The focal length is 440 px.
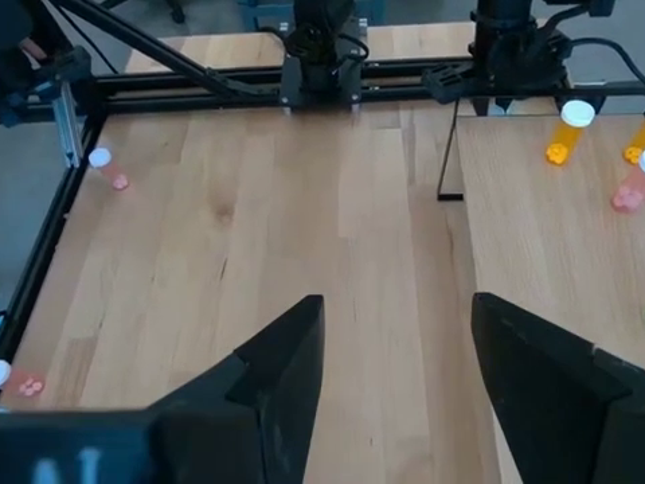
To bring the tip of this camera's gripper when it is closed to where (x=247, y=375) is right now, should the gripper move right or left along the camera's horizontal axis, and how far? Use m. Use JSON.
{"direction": "left", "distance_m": 0.032}

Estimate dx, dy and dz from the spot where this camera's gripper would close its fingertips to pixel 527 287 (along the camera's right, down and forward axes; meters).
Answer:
(0.148, 0.020, 0.231)

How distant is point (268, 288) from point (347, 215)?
0.141 m

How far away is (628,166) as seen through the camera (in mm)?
383

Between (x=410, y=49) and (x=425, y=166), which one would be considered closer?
(x=425, y=166)

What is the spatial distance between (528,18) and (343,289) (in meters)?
0.362

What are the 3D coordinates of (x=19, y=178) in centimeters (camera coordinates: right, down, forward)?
(-122.7, -26.0, 184.7)

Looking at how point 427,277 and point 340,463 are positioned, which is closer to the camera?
point 340,463

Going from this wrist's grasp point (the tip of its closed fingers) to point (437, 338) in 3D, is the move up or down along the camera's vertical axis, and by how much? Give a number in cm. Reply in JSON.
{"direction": "down", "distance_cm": 9.1}

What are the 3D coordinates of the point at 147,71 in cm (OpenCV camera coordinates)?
(-30.1, -29.4, 76.4)

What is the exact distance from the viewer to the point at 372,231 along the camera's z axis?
557 millimetres

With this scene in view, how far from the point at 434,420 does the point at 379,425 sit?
0.187 feet

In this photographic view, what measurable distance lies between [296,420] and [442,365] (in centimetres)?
42.0

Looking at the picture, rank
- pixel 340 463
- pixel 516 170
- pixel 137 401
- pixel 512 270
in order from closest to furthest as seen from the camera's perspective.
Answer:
pixel 512 270 < pixel 516 170 < pixel 340 463 < pixel 137 401

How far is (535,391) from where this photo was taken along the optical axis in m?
0.071

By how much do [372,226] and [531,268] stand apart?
24.4cm

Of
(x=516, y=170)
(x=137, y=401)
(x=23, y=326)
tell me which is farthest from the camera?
(x=23, y=326)

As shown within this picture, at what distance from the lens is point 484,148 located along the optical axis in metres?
0.416

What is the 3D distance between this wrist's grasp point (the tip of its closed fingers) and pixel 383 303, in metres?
0.405

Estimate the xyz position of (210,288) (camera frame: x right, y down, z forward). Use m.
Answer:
(-0.137, 0.057, 0.547)

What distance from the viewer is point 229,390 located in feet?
0.203

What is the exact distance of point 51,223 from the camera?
24.50 inches

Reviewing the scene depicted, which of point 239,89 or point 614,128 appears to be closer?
point 614,128

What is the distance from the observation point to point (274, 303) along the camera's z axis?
525 mm

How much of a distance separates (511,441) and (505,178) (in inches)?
14.04

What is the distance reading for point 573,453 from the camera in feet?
0.200

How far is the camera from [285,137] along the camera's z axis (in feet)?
2.166
